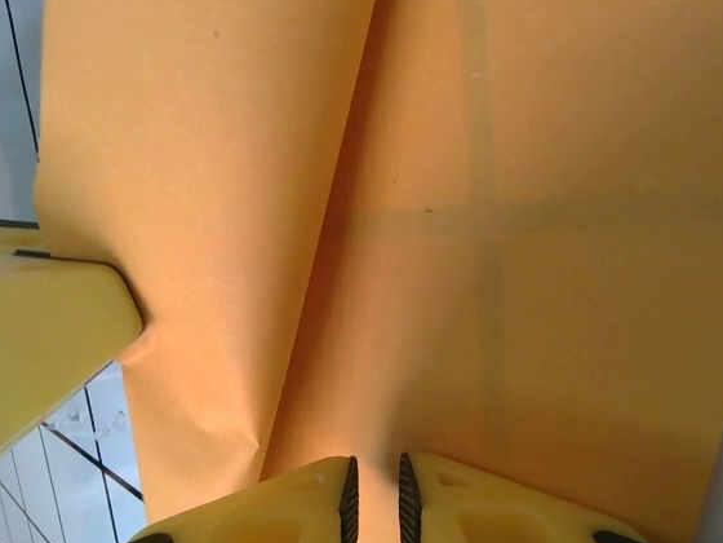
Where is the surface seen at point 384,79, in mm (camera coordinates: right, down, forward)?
(4, -31, 83)

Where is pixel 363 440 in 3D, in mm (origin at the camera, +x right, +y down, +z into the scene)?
(0, 34, 101)

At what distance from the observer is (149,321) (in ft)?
0.328

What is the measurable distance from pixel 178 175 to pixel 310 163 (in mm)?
22

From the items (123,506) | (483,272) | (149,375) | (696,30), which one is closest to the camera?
(696,30)

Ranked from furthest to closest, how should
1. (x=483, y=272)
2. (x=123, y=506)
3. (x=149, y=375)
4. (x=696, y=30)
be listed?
(x=123, y=506), (x=149, y=375), (x=483, y=272), (x=696, y=30)

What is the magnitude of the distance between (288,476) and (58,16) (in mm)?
80

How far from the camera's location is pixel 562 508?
0.220 ft

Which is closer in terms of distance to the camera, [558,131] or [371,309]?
[558,131]

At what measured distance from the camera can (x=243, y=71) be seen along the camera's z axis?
0.072m

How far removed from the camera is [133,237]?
0.092 metres

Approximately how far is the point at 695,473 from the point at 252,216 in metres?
0.071

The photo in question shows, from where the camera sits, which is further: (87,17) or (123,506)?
(123,506)

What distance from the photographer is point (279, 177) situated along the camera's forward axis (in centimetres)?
7.9

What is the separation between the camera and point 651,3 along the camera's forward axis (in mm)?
57

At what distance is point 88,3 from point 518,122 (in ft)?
0.214

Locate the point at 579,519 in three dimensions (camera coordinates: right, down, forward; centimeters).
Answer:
(2.8, 3.2, 6.4)

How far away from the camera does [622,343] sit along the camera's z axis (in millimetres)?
64

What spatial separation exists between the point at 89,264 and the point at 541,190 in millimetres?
80

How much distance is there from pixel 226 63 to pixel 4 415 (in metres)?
0.070

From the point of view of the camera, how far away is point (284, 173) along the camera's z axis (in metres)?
0.079

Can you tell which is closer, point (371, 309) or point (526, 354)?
point (526, 354)

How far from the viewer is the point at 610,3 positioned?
59mm
